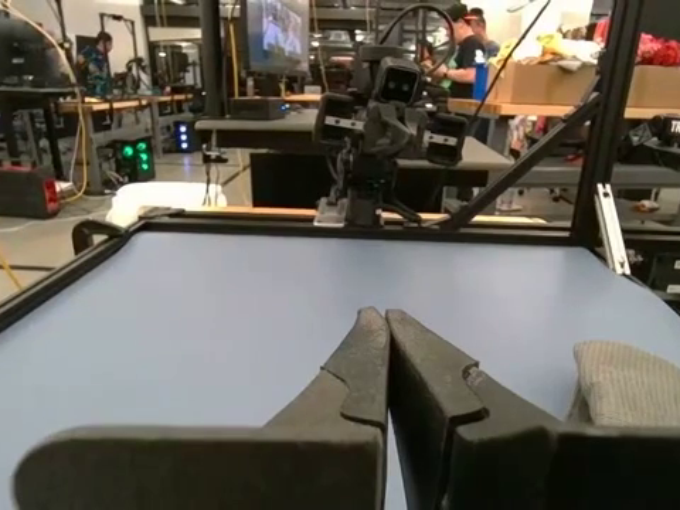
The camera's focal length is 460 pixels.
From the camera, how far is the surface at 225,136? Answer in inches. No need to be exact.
about 49 inches
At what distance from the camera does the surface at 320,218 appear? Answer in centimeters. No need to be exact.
about 82 centimeters
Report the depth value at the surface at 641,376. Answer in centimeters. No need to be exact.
about 32 centimeters
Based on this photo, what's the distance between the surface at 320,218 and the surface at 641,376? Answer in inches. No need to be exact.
about 23 inches
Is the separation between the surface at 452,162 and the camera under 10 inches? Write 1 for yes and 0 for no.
0
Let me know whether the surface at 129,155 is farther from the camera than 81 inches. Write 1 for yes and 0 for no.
1
